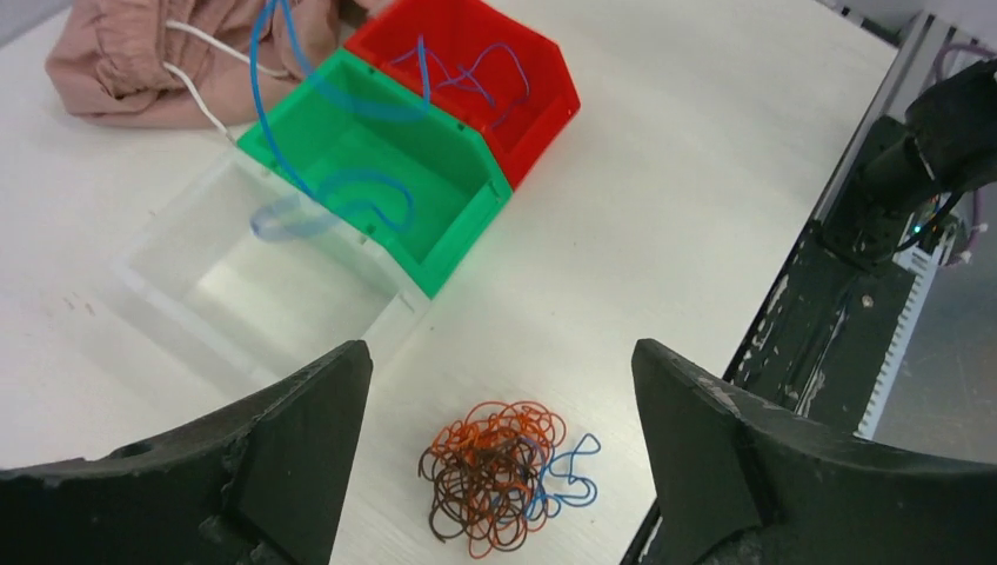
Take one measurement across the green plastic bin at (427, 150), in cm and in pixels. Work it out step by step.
True size ≈ 18.1 cm
Edge pixels: (301, 85), (478, 235)
Size in the image = √((478 - 301)² + (235 - 85)²) = 232 px
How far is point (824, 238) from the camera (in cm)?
49.3
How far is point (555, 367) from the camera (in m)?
0.423
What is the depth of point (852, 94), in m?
0.576
